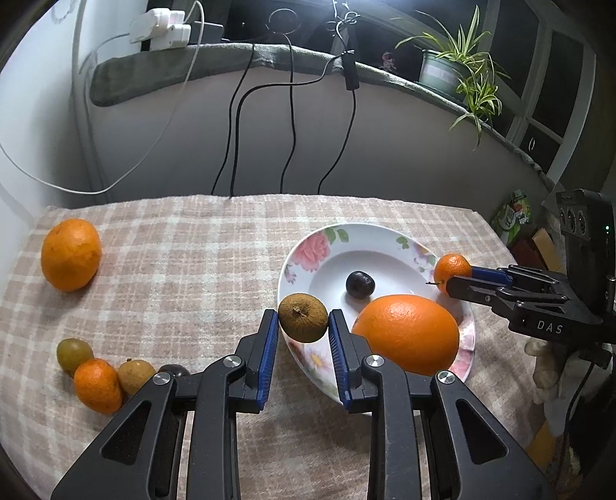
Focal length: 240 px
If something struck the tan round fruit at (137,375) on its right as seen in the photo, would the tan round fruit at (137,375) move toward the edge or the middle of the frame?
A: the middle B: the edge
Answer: B
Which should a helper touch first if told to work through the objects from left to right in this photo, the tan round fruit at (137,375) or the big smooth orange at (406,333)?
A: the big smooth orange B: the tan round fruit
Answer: B
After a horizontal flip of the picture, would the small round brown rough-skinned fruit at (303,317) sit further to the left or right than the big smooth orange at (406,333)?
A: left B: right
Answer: B
